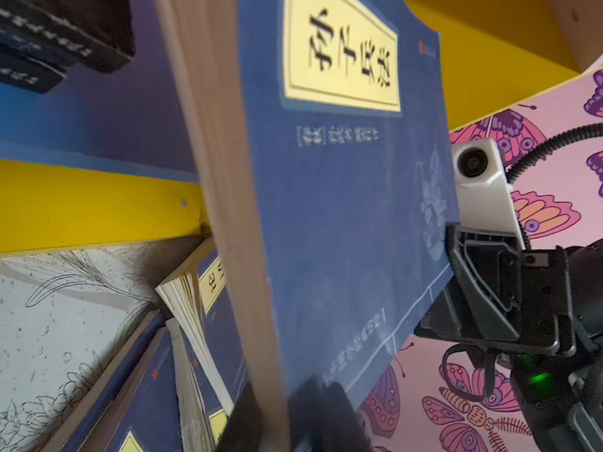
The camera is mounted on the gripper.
Roughly how far is the navy book at column 332, row 228 from pixel column 224, row 40 in the actual scene? Use mm.
Answer:
~51 mm.
How much distance lies between pixel column 372, row 450 and pixel column 590, row 403, point to point? Use mm.
Answer:
~299 mm.
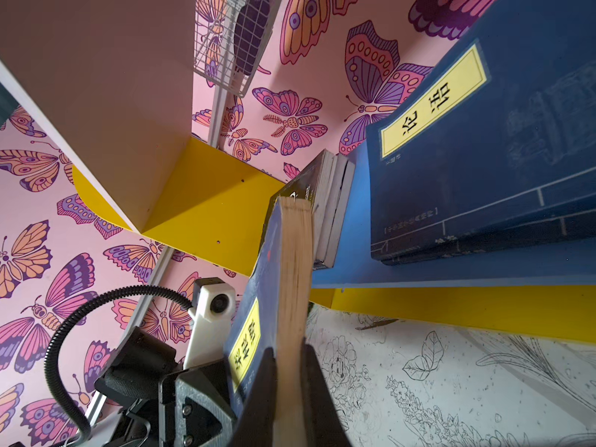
Roughly how far is pixel column 418, row 213 from the navy book at column 293, row 278 in the actual scene? Use mm.
Answer:
~125 mm.
How much distance lies between pixel column 559, row 30 and pixel column 301, row 255, point to point? Use mm.
Answer:
~165 mm.
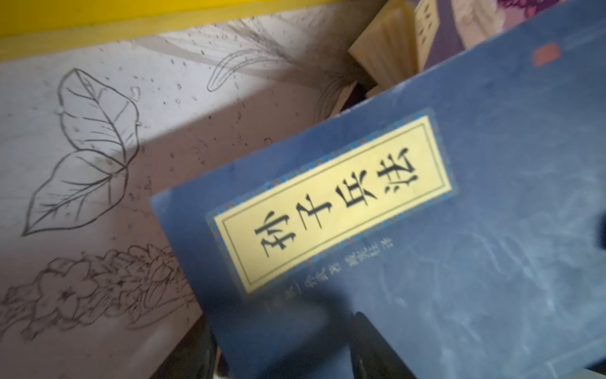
Roughly how far is pixel column 130, row 239 from the book at column 469, row 241 in the actual scene? Use mm.
Answer:
~145 mm.
How much distance lies between pixel column 130, row 215 and pixel column 486, row 258, point to point? Use mm.
Answer:
~154 mm.
